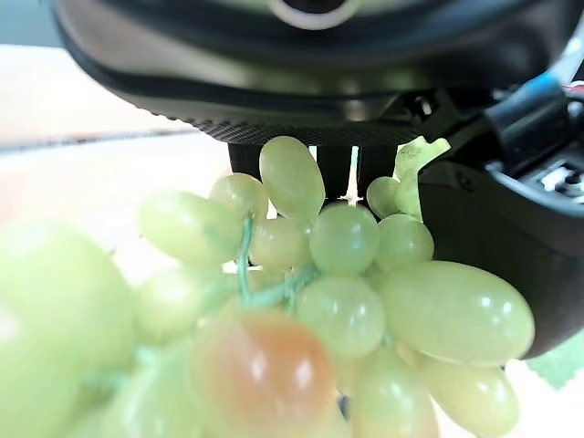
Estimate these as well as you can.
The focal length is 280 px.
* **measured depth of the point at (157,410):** 6 centimeters
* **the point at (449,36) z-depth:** 4 centimeters
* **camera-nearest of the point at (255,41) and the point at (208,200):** the point at (255,41)
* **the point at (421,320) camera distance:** 6 centimeters
